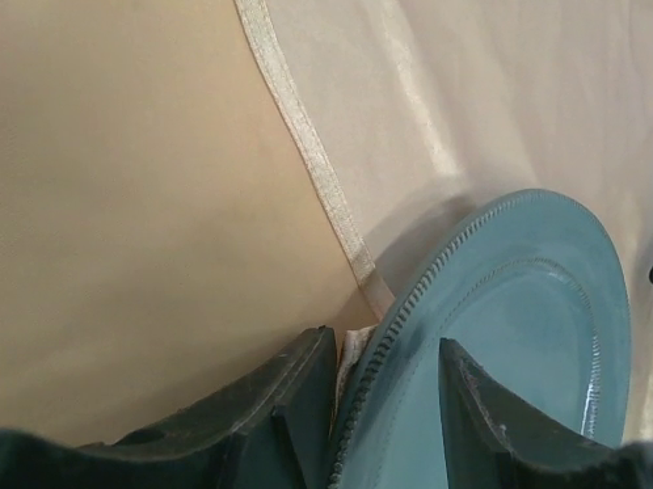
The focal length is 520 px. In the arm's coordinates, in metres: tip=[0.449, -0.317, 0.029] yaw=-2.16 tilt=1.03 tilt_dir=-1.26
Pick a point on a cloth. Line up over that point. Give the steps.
Cloth: at (156, 244)
Spot straight below the gripper: (384, 343)
Error right in the image ≈ -0.058 m
Error up in the image ≈ 0.031 m
Image right, in the arm's axes = (cos(yaw), sin(yaw)) = (cos(-2.16), sin(-2.16)) = (-0.556, -0.831)
Image up, in the arm's axes = (-sin(yaw), cos(yaw)) = (0.831, -0.556)
Move = error right * image right + error up * image up = -0.058 * (-0.556, -0.831) + 0.031 * (0.831, -0.556) = (0.058, 0.031) m
Goal = tip + move = (0.449, -0.317) + (0.058, 0.031) = (0.507, -0.286) m
Distance to move = sqrt(0.058^2 + 0.031^2) = 0.066 m
Lined up before moving (within 0.02 m)? 0.066 >= 0.02, so no
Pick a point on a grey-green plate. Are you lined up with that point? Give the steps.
Grey-green plate: at (523, 283)
Spot straight below the gripper: (384, 343)
Error right in the image ≈ 0.083 m
Error up in the image ≈ 0.010 m
Image right, in the arm's axes = (cos(yaw), sin(yaw)) = (cos(-2.16), sin(-2.16)) = (-0.556, -0.831)
Image up, in the arm's axes = (-sin(yaw), cos(yaw)) = (0.831, -0.556)
Move = error right * image right + error up * image up = 0.083 * (-0.556, -0.831) + 0.010 * (0.831, -0.556) = (-0.038, -0.075) m
Goal = tip + move = (0.449, -0.317) + (-0.038, -0.075) = (0.411, -0.392) m
Distance to move = sqrt((-0.038)^2 + (-0.075)^2) = 0.084 m
Lined up (within 0.02 m)? 0.084 >= 0.02, so no
